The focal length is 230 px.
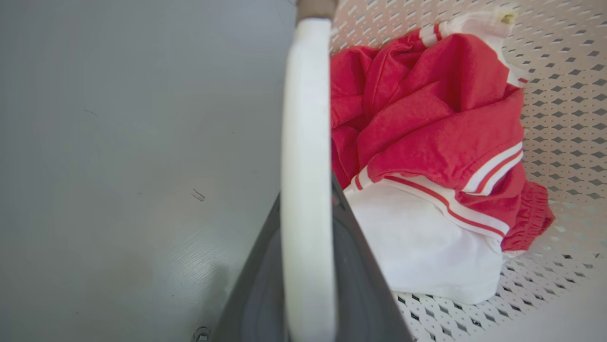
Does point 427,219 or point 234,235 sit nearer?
point 427,219

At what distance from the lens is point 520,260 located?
7.40 inches

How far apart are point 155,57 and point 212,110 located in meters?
0.114

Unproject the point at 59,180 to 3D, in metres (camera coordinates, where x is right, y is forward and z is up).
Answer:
(-0.350, 0.318, -0.025)

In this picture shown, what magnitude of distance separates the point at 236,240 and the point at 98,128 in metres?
0.269

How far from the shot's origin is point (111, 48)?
0.332 metres

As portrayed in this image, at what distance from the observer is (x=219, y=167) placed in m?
0.379

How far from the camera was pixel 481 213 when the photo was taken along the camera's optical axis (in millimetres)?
155

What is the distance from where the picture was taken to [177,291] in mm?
366

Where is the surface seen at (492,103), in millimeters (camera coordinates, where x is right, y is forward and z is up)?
(121, 144, 38)

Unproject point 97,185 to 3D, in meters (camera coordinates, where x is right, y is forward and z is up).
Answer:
(-0.305, 0.335, -0.033)

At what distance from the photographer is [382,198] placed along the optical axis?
0.163 meters

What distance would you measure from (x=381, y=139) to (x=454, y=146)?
4.4 centimetres

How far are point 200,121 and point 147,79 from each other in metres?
0.098

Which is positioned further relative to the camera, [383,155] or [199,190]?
[199,190]

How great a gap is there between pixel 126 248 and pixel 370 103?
0.403 m

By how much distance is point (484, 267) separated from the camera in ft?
0.508

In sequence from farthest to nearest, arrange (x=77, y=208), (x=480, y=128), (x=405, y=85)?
(x=77, y=208), (x=405, y=85), (x=480, y=128)

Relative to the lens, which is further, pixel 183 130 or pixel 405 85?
pixel 183 130

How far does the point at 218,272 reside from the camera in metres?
0.381

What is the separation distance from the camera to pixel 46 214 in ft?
1.024

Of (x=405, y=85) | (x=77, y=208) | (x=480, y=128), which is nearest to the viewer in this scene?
(x=480, y=128)

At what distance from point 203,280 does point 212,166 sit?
0.608 feet
